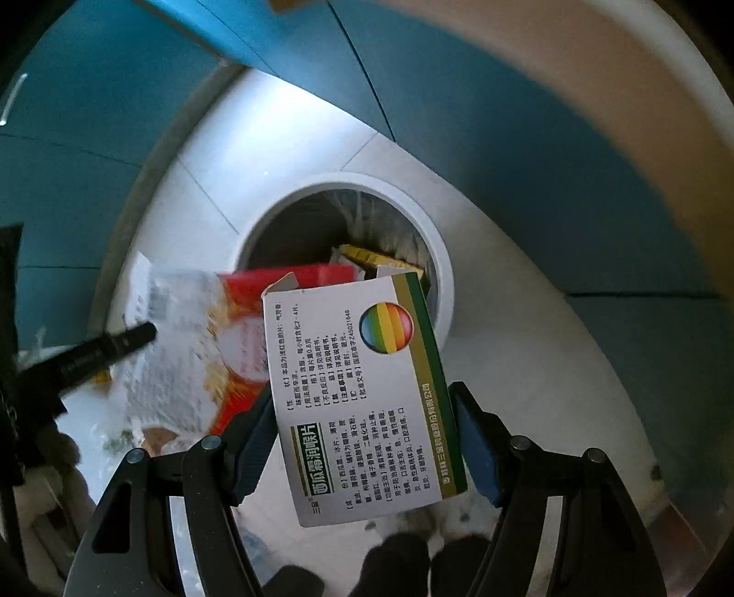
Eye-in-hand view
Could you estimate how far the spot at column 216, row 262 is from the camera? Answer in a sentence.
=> I'd say 55.9 cm.
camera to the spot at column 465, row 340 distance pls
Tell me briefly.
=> About 40.5 cm from the camera.
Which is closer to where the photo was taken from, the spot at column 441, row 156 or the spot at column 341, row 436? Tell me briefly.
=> Closer: the spot at column 341, row 436
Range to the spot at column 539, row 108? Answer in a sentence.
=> The camera is 10.1 cm from the spot at column 539, row 108.
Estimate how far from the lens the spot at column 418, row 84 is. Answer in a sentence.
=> I'd estimate 17.6 cm.
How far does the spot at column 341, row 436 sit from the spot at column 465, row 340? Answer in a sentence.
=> It comes to 34.8 cm.
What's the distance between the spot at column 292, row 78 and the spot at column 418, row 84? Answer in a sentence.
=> The distance is about 40.7 cm.
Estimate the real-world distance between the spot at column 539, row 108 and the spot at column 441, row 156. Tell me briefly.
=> Best guess: 22.2 cm.
